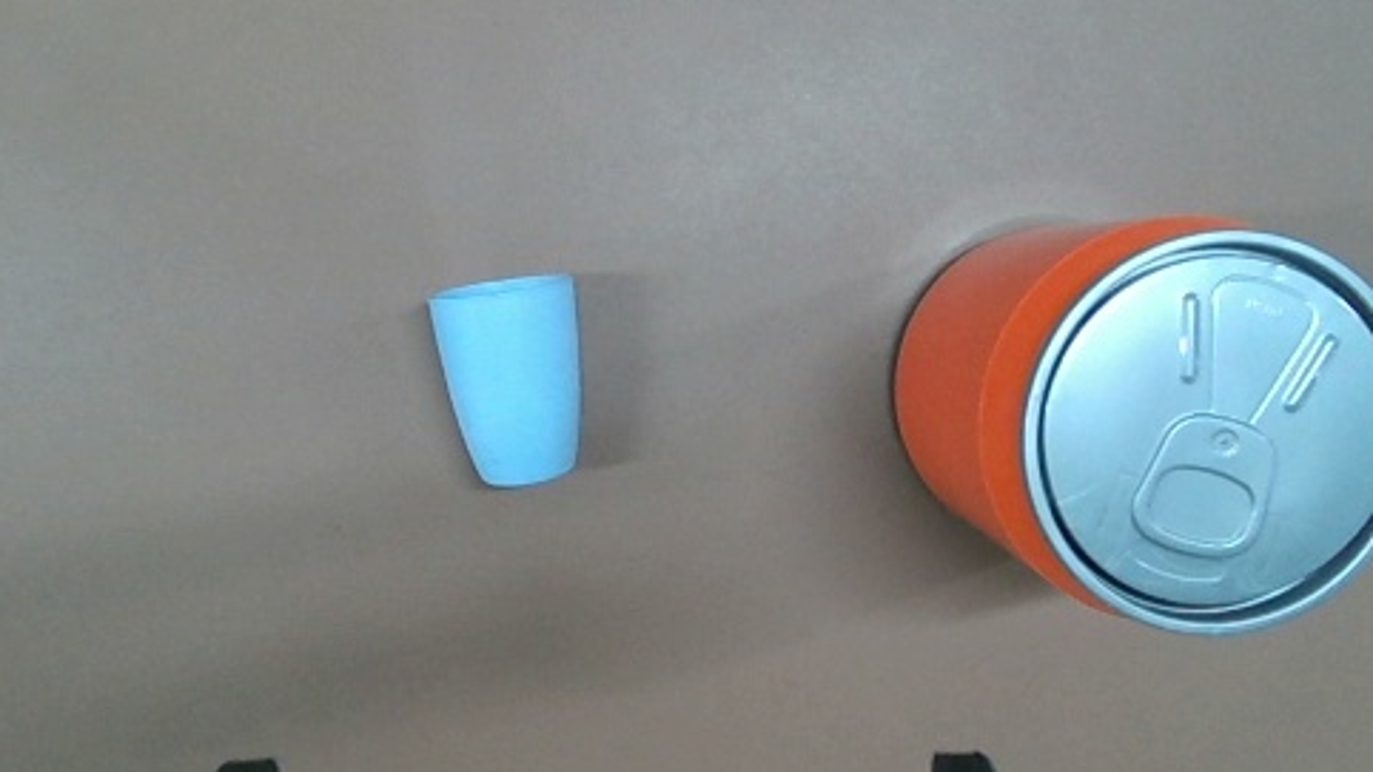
**Turning the picture a quarter turn clockwise, is the light blue cup at pixel (508, 337) then below or above the grey lid at pixel (1223, 431)? Return JSON.**
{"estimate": "above"}

**Going to the grey lid at pixel (1223, 431) after the light blue cup at pixel (508, 337), would the gripper head right or left? Return JSON.**
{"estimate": "right"}

